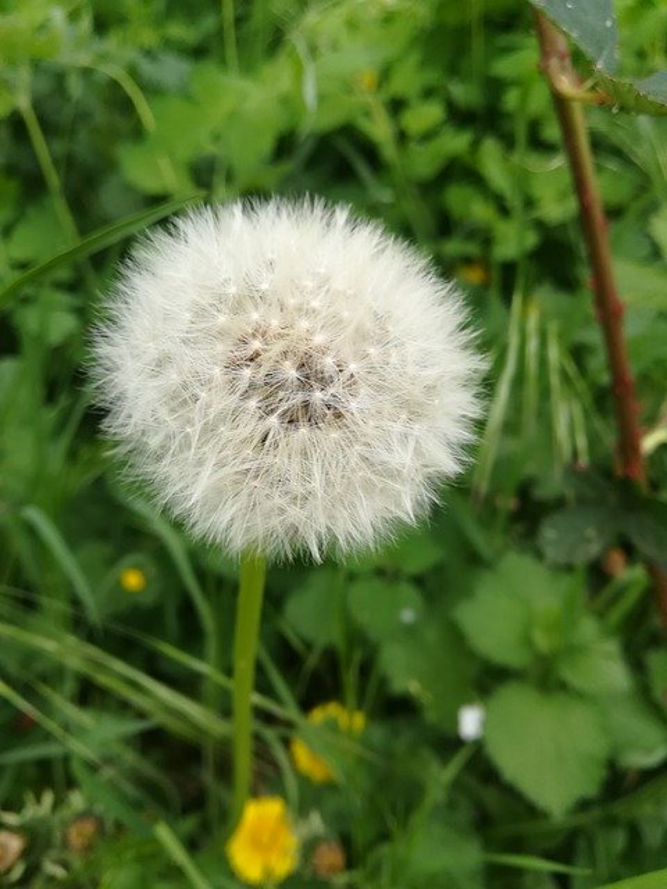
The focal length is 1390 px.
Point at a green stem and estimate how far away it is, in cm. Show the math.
Position in the image: (246, 675)
Endpoints: (232, 828), (252, 556)
Apparent size = sqrt((252 - 232)**2 + (828 - 556)**2) = 273 px
True size ~ 3.7 cm
Depth = focal length * true size / apparent size = 1390 * 3.7 / 273 = 18.8 cm
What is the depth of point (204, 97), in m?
0.255
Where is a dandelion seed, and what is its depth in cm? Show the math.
Position in the image: (257, 384)
Endpoints: (110, 300), (463, 456)
Apparent size = sqrt((463 - 110)**2 + (456 - 300)**2) = 386 px
True size ~ 4.9 cm
Depth = focal length * true size / apparent size = 1390 * 4.9 / 386 = 17.6 cm
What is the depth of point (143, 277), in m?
0.187
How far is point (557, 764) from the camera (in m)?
0.212
